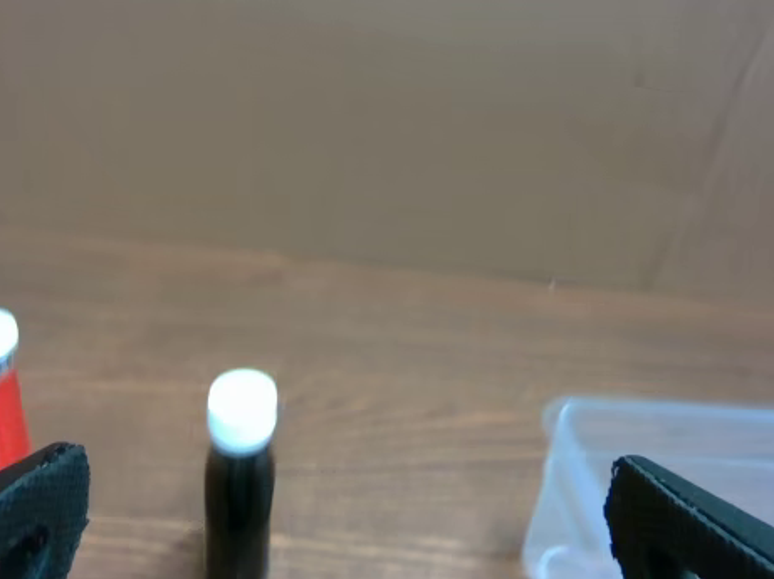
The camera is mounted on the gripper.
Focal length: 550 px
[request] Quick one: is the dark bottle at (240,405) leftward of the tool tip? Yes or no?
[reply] yes
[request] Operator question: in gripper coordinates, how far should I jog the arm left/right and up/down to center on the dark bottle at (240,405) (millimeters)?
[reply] Move 44 millimeters left and 77 millimeters down.
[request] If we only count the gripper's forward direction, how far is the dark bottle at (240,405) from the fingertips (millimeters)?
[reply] I'd say 115 millimeters.
